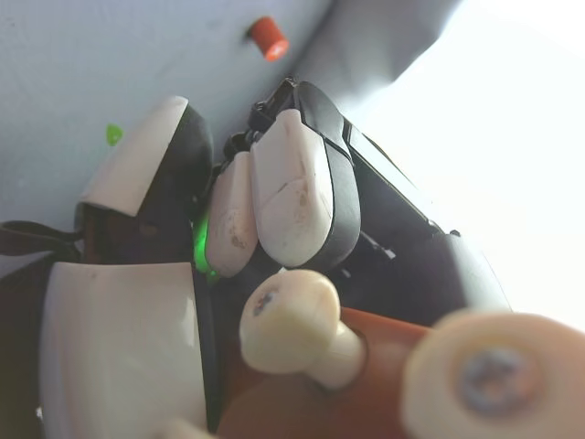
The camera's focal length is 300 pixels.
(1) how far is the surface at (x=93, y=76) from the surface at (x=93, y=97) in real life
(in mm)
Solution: 26 mm.
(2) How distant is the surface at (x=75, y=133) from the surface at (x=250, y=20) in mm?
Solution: 208 mm.
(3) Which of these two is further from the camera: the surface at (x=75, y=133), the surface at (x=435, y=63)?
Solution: The surface at (x=435, y=63).
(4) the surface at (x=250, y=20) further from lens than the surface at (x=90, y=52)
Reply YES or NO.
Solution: YES.
